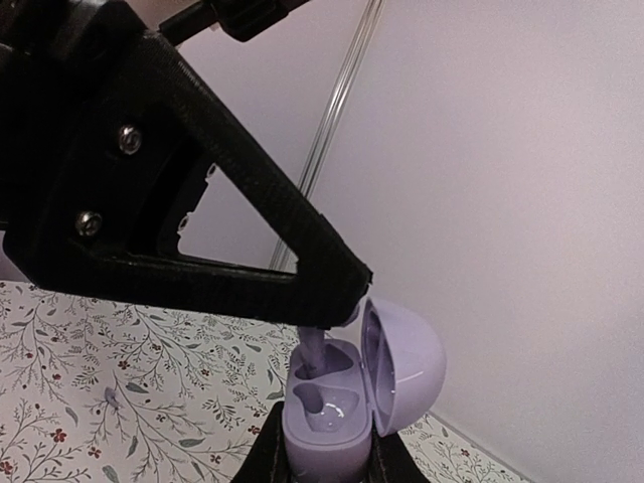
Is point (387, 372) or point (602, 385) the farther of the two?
point (602, 385)

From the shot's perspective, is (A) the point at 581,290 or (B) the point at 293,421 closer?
(B) the point at 293,421

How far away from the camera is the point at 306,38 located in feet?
2.385

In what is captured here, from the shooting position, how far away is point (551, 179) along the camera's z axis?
1.624 ft

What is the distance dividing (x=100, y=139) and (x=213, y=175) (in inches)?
27.51

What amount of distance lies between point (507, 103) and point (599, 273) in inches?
13.88

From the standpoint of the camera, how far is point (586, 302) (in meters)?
0.435

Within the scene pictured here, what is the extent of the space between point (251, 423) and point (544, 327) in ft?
1.583

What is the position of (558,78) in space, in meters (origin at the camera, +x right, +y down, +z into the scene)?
(0.437, -0.297, 0.482)

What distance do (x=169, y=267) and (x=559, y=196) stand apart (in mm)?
606

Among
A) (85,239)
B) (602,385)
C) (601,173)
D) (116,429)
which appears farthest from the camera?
(601,173)

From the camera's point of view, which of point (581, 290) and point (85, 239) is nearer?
point (85, 239)

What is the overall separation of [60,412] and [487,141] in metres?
0.786

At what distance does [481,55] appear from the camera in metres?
0.593

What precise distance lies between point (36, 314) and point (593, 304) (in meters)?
0.888

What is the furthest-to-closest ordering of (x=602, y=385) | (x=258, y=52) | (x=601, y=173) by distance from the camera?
1. (x=258, y=52)
2. (x=601, y=173)
3. (x=602, y=385)

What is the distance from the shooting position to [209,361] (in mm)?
511

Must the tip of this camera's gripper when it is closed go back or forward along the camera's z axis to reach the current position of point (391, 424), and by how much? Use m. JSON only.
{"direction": "back", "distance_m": 0.028}

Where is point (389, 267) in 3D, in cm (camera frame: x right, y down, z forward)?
(14.0, 5.7, 70.6)

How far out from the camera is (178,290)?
70 mm

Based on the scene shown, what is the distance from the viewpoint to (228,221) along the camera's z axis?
0.795 meters

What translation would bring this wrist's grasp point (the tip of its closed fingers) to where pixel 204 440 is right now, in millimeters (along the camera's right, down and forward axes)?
(-145, 192, 259)

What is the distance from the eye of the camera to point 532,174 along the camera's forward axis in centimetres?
51.9

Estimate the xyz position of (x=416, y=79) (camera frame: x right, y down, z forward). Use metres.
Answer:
(0.212, -0.362, 0.704)

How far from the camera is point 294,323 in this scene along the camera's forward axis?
0.076 meters

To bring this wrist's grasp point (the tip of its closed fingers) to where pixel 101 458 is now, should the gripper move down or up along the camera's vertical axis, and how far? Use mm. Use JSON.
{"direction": "down", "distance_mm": 178}

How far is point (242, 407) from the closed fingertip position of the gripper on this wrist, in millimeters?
406
